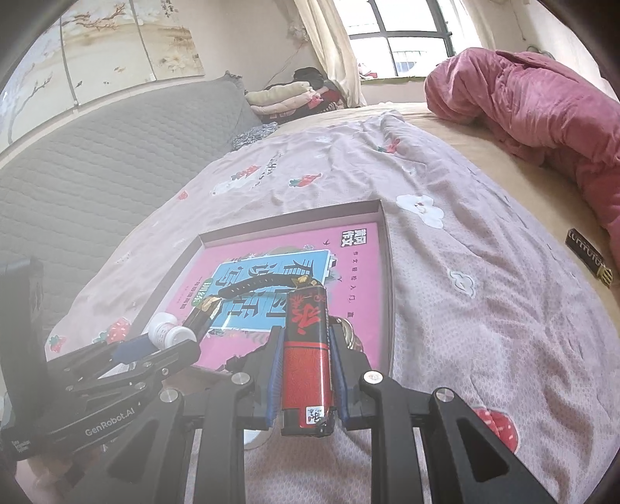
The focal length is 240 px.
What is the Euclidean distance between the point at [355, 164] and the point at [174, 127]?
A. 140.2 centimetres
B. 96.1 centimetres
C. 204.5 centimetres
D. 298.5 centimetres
B. 96.1 centimetres
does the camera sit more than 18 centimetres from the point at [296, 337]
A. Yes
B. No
B. No
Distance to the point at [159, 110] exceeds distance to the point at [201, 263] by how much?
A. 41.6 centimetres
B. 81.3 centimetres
A. 41.6 centimetres
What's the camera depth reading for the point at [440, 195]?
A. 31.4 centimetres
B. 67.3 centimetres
A. 31.4 centimetres
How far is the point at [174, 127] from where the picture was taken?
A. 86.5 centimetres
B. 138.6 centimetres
A. 86.5 centimetres
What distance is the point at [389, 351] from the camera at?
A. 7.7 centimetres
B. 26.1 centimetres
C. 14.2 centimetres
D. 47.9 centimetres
C. 14.2 centimetres
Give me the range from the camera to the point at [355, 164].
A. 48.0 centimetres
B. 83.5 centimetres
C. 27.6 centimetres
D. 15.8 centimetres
A. 48.0 centimetres
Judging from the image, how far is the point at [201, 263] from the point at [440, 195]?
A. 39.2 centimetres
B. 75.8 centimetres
A. 39.2 centimetres
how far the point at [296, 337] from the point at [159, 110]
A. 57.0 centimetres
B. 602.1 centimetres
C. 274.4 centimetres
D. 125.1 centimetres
D. 125.1 centimetres
